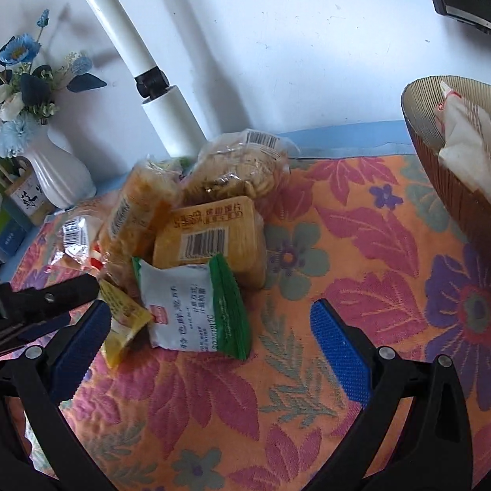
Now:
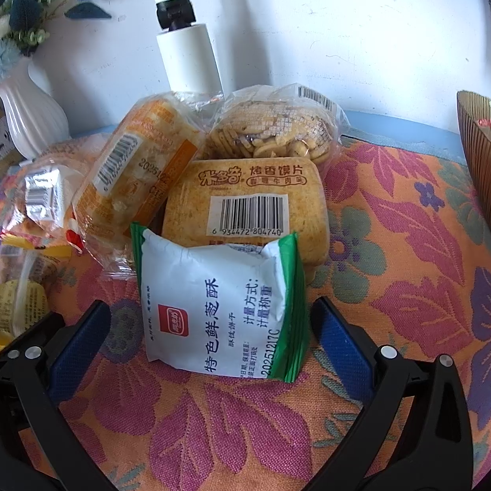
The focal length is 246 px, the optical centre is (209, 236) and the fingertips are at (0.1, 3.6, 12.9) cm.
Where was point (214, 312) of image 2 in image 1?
[178, 306]
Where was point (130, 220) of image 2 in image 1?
[131, 254]
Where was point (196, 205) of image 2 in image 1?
[173, 241]
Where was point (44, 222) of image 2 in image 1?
[78, 256]
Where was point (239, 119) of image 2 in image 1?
[202, 172]
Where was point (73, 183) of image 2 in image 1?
[95, 227]
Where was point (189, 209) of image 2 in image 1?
[168, 244]
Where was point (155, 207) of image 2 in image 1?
[148, 244]
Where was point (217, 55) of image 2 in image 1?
[197, 107]
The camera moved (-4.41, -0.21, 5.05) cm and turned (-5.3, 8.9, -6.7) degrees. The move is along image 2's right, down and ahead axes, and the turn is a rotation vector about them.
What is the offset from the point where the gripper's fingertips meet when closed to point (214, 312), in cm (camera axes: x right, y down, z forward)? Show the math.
Same point in image 1: (178, 306)
Lens distortion: small
Without the rotation = (178, 306) rotated by (5.3, -8.9, 6.7) degrees = (132, 278)
Parallax in x = 132 - 214 = -82 px
Pixels from centre = 132 - 209 = -77 px
Depth = (focal length * move right - pixels from centre * move ahead) / parallax = (246 * (-4.41) - (-77) * 5.05) / (-82) = (-1084.86 - (-388.85)) / (-82) = -696.01 / (-82) = 8.5 cm
Right of the camera = (x - centre x) * depth / focal length = (214 - 209) * 8.5 / 246 = 0.2 cm
Down from the camera = (y - centre y) * depth / focal length = (312 - 236) * 8.5 / 246 = 2.6 cm
From the fingertips = (right, down, depth) - fingertips = (0.2, 2.6, 8.5) - (0.1, 3.6, 12.9) = (0.1, -1.0, -4.4) cm
Between the fingers? no
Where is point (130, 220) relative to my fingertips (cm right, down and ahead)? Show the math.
Same point in image 1: (131, 254)
Lens distortion: small
Without the rotation = (131, 254) rotated by (5.3, -8.9, 6.7) degrees = (86, 219)
Parallax in x = 86 - 130 = -44 px
Pixels from centre = 86 - 209 = -123 px
Depth = (focal length * move right - pixels from centre * move ahead) / parallax = (246 * (-4.41) - (-123) * 5.05) / (-44) = (-1084.86 - (-621.15)) / (-44) = -463.71 / (-44) = 10.5 cm
Right of the camera ≈ -3.5 cm
Down from the camera ≈ -0.7 cm
From the fingertips = (right, down, depth) - fingertips = (-3.5, -0.7, 10.5) - (0.1, 3.6, 12.9) = (-3.6, -4.3, -2.4) cm
Between the fingers? no
